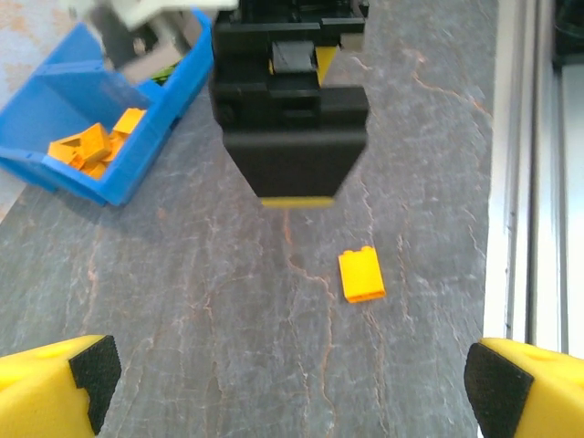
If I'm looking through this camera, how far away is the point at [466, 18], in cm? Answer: approx. 41.6 centimetres
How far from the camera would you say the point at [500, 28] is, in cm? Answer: approx. 39.0 centimetres
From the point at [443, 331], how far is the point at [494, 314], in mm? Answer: approx. 37 millimetres
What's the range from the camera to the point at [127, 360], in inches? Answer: approx. 14.1 inches
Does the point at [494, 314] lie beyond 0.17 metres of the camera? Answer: yes
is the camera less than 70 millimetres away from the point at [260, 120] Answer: no
